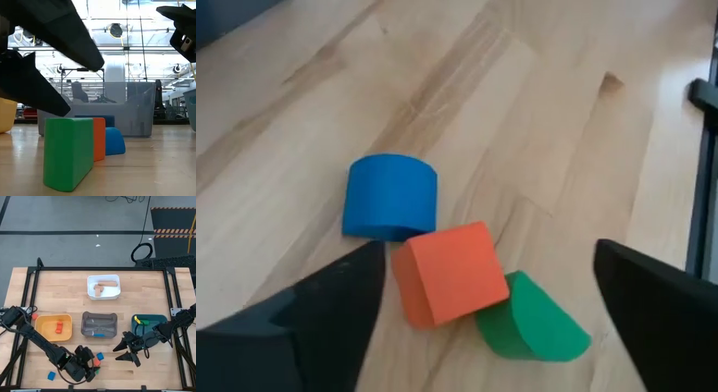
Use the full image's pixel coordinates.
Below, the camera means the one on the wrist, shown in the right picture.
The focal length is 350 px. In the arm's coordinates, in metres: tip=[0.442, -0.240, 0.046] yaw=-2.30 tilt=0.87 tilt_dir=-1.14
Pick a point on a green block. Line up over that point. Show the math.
Green block: pixel (532, 321)
Where the gripper would land: (468, 269)
Gap right in the picture ~ 0.025 m
Gap up in the picture ~ -0.017 m
Picture right, in the arm's axes = (cos(yaw), sin(yaw)) = (cos(-2.30), sin(-2.30)) = (-0.666, -0.746)
Picture up, in the arm's axes = (-sin(yaw), cos(yaw)) = (0.746, -0.666)
Move = gap right * picture right + gap up * picture up = 0.025 * (-0.666, -0.746) + (-0.017) * (0.746, -0.666) = (-0.029, -0.007) m
Goal = tip + move = (0.442, -0.240) + (-0.029, -0.007) = (0.413, -0.247) m
Length of the move = sqrt((-0.029)**2 + (-0.007)**2) = 0.030 m
Already lined up (within 0.02 m)? 0.030 >= 0.02, so no
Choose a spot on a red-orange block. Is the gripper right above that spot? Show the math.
Red-orange block: pixel (448, 273)
Where the gripper would land: (468, 269)
Gap right in the picture ~ -0.007 m
Gap up in the picture ~ -0.002 m
Picture right, in the arm's axes = (cos(yaw), sin(yaw)) = (cos(-2.30), sin(-2.30)) = (-0.666, -0.746)
Picture up, in the arm's axes = (-sin(yaw), cos(yaw)) = (0.746, -0.666)
Move = gap right * picture right + gap up * picture up = -0.007 * (-0.666, -0.746) + (-0.002) * (0.746, -0.666) = (0.003, 0.007) m
Goal = tip + move = (0.442, -0.240) + (0.003, 0.007) = (0.445, -0.233) m
Length of the move = sqrt(0.003**2 + 0.007**2) = 0.008 m
Lined up (within 0.02 m)? 0.008 < 0.02, so yes
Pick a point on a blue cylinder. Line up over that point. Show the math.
Blue cylinder: pixel (388, 195)
Where the gripper would land: (468, 269)
Gap right in the picture ~ -0.027 m
Gap up in the picture ~ 0.027 m
Picture right, in the arm's axes = (cos(yaw), sin(yaw)) = (cos(-2.30), sin(-2.30)) = (-0.666, -0.746)
Picture up, in the arm's axes = (-sin(yaw), cos(yaw)) = (0.746, -0.666)
Move = gap right * picture right + gap up * picture up = -0.027 * (-0.666, -0.746) + 0.027 * (0.746, -0.666) = (0.038, 0.002) m
Goal = tip + move = (0.442, -0.240) + (0.038, 0.002) = (0.480, -0.238) m
Length of the move = sqrt(0.038**2 + 0.002**2) = 0.038 m
Already lined up (within 0.02 m)? 0.038 >= 0.02, so no
